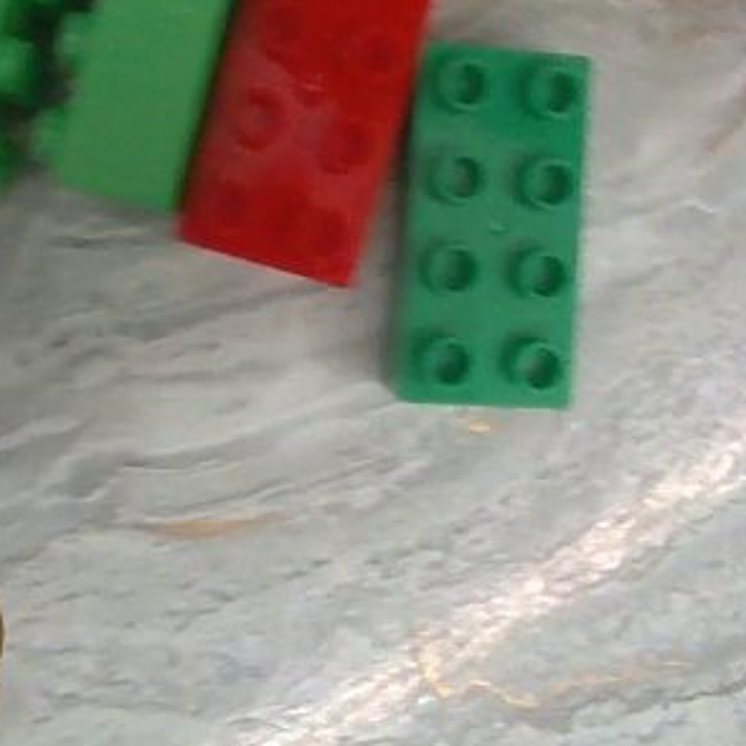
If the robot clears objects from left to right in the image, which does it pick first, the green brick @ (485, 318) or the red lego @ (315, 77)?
The red lego.
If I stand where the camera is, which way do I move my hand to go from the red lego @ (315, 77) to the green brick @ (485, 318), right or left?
Right.
